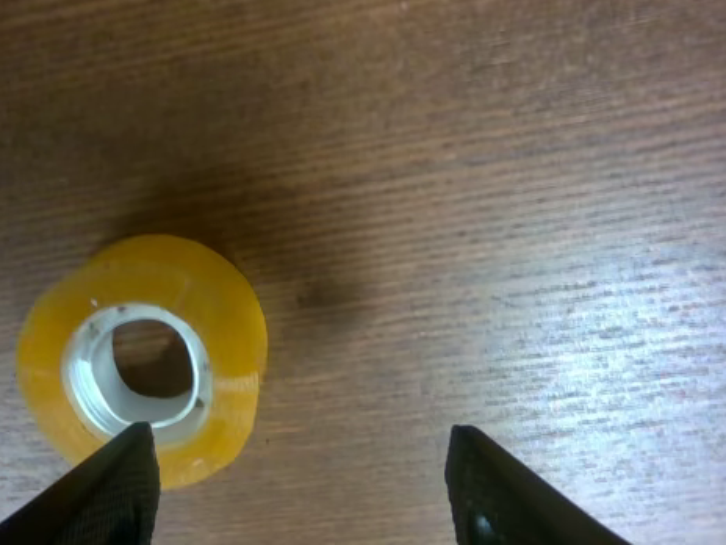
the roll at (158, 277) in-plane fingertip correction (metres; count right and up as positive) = [-0.030, +0.024]
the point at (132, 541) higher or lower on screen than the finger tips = lower
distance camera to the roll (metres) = 0.105
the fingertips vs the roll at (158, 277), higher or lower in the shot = lower
